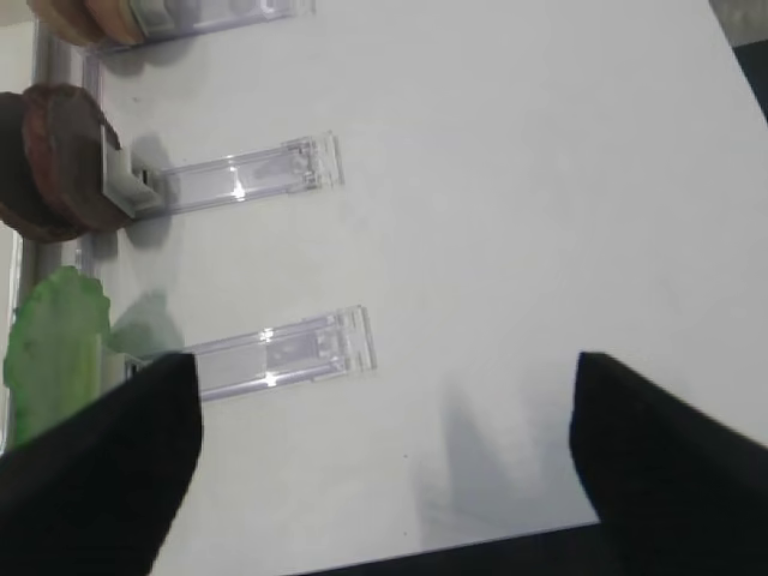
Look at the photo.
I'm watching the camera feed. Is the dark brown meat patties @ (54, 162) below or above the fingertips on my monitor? Above
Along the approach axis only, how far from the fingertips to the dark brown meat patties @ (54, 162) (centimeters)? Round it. 20 cm
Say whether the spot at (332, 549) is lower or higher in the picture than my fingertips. Lower
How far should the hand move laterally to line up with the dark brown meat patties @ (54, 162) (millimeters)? Left: 170 mm
